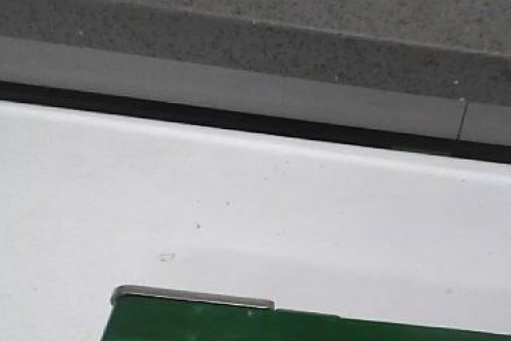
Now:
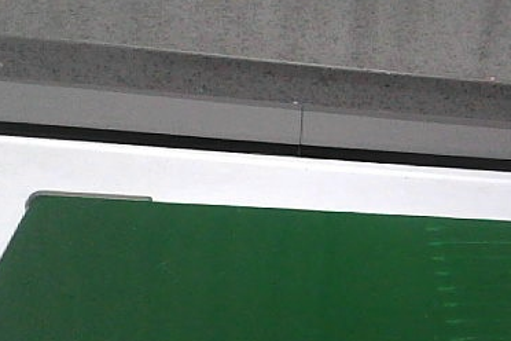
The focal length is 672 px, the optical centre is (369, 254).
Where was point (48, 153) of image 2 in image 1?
[144, 145]
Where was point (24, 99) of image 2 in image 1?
[112, 72]
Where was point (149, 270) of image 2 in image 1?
out of view
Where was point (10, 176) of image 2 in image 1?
[99, 184]
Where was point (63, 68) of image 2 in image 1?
[160, 41]
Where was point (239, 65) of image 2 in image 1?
[392, 51]
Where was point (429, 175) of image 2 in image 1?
out of view
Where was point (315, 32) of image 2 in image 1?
out of view
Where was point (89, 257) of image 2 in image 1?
out of view
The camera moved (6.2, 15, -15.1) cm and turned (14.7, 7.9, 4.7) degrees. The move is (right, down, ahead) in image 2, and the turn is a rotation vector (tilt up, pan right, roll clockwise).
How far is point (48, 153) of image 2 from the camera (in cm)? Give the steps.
In image 1: (144, 145)
Lens distortion: small
With the camera's turn undone = (144, 145) rotated by (-14.7, -7.9, -4.7) degrees = (35, 341)
Shift in y = 341 - 153 = 188 px
Pixels from centre = 341 - 254 = 87 px
Depth = (focal length × move down - pixels from centre × move ahead) / shift = (672 × 15 - 87 × (-15.1)) / 188 = (10080 - (-1313.7)) / 188 = 11393.7 / 188 = 60.6 cm
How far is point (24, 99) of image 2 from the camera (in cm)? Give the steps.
In image 1: (112, 72)
Lens distortion: small
With the camera's turn undone = (112, 72) rotated by (-14.7, -7.9, -4.7) degrees = (2, 269)
Shift in y = 269 - 99 = 170 px
Pixels from centre = 269 - 254 = 15 px
Depth = (focal length × move down - pixels from centre × move ahead) / shift = (672 × 15 - 15 × (-15.1)) / 170 = (10080 - (-226.5)) / 170 = 10306.5 / 170 = 60.6 cm
